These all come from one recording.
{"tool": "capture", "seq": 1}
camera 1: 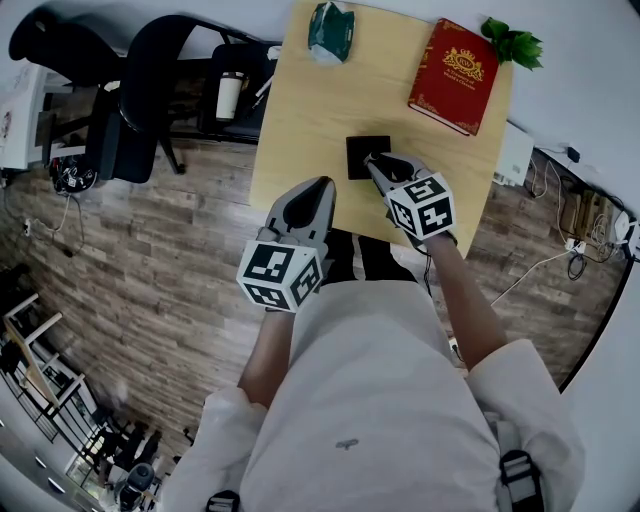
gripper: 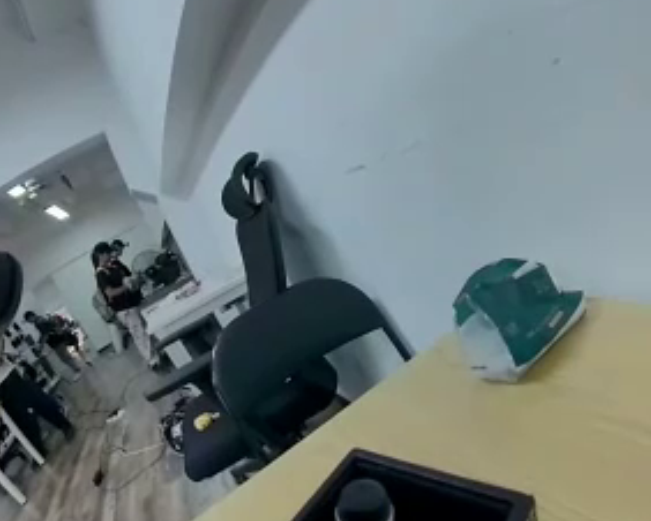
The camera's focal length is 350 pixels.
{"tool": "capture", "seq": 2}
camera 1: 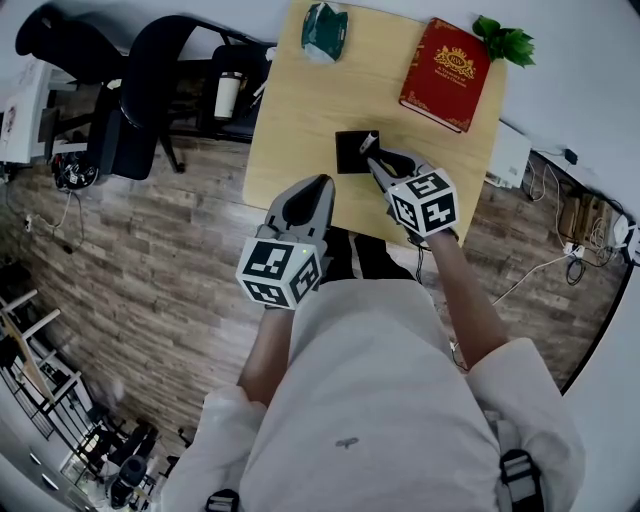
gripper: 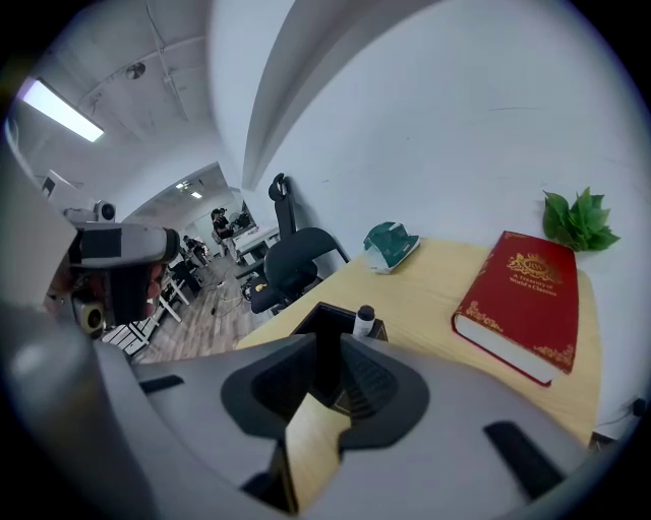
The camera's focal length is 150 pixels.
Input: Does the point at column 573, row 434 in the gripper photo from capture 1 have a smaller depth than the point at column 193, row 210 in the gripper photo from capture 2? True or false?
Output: true
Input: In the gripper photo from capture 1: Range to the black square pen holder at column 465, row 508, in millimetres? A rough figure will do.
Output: 104 millimetres
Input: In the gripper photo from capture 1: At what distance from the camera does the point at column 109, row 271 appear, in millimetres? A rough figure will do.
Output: 3680 millimetres
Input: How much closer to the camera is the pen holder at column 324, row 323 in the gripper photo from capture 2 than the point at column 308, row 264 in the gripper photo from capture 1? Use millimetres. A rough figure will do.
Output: 1044 millimetres
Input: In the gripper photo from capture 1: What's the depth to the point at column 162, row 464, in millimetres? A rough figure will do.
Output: 1725 millimetres
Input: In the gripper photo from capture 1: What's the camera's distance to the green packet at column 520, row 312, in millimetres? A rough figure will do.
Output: 318 millimetres
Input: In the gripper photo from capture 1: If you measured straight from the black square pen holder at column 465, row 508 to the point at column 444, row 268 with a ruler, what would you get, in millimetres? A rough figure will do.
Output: 578 millimetres
